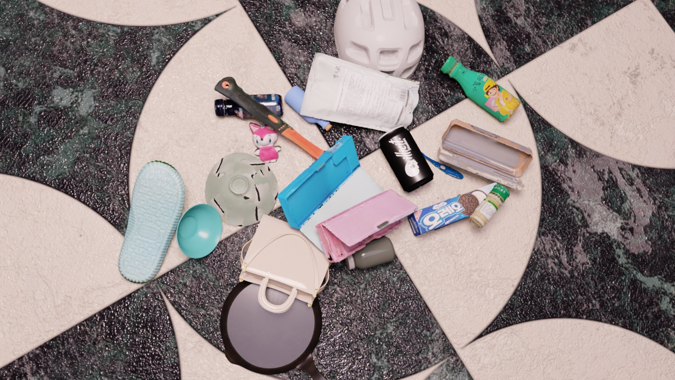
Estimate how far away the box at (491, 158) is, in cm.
116.6
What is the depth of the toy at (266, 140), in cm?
114.5
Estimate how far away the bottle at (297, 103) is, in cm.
116.7
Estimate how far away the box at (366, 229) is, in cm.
104.7
